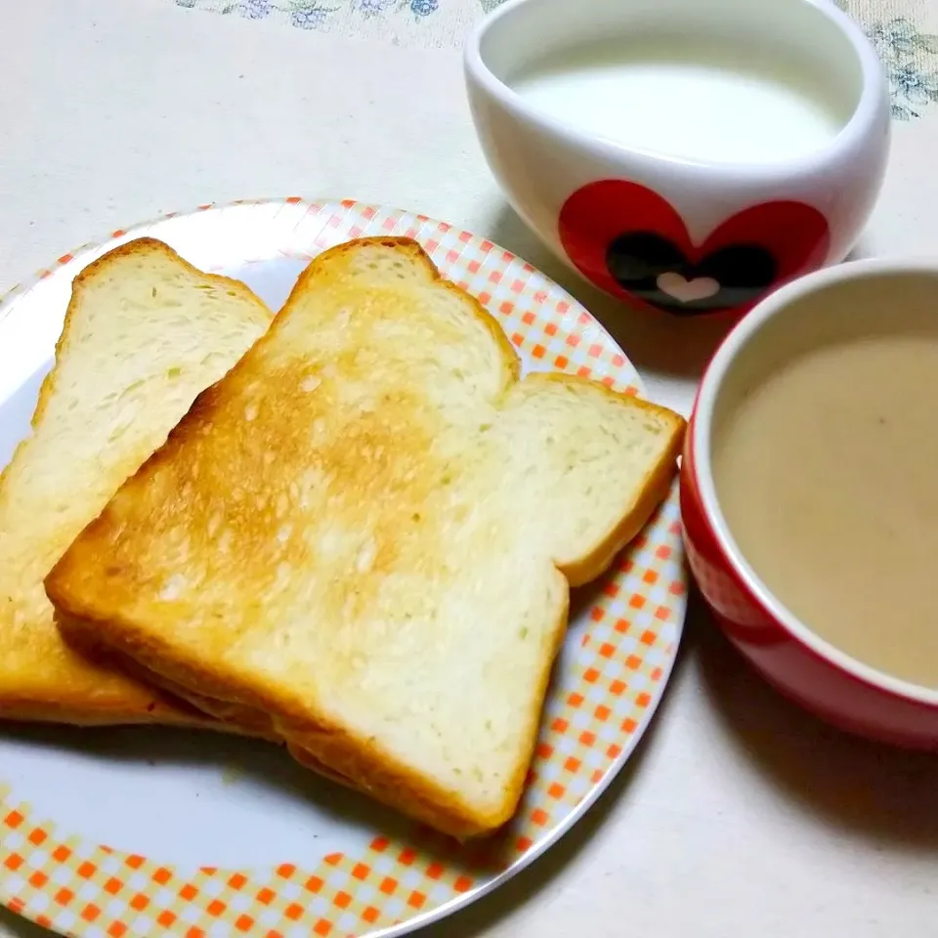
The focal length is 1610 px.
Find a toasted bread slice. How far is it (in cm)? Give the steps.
Position in the image: (373, 536)
Endpoints: (173, 683), (583, 380)
Size in the image = √((583 - 173)² + (683 - 380)²) = 510 px
True size ≈ 12.2 cm
Distance = focal length × true size / size in the image = 1610 × 12.2 / 510 = 38.5 cm
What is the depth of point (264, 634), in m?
0.374
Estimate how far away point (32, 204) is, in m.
0.481
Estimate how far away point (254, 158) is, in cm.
49.0
